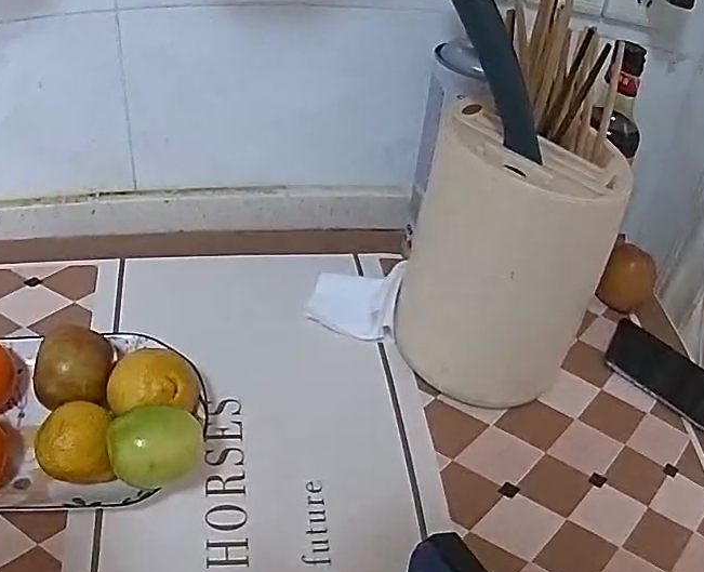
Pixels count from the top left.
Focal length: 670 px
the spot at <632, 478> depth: 0.511 m
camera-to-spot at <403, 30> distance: 0.566 m
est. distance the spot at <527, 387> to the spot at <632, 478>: 0.122 m
